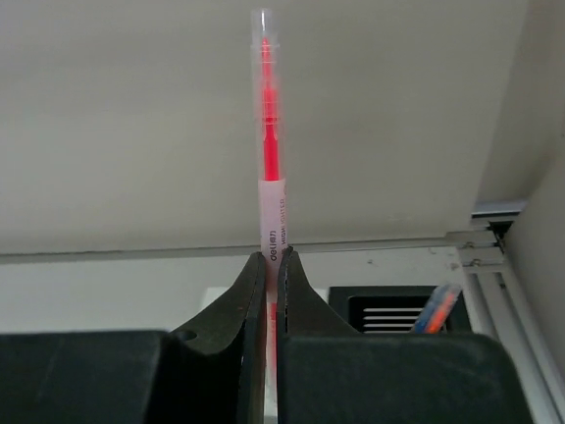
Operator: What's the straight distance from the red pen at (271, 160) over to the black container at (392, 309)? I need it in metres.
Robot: About 0.230 metres.
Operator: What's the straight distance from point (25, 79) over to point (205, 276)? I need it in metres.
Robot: About 0.302 metres.
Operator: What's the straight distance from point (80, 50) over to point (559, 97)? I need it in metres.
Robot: About 0.487 metres.
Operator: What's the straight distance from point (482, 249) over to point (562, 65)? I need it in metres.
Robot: About 0.239 metres.
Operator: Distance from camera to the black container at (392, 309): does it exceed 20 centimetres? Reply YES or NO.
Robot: YES.
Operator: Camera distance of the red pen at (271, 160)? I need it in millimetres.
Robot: About 133 millimetres.
